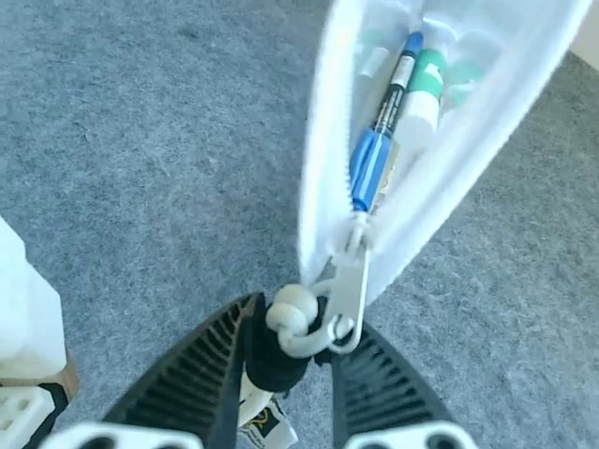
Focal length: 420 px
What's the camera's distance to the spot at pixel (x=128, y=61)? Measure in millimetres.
333 mm
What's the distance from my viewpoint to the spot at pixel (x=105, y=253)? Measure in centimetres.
24.4 cm
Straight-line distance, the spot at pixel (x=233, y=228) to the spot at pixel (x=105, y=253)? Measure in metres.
0.074 m
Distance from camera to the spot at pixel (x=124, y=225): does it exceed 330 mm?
No
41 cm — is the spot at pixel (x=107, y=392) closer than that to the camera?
Yes
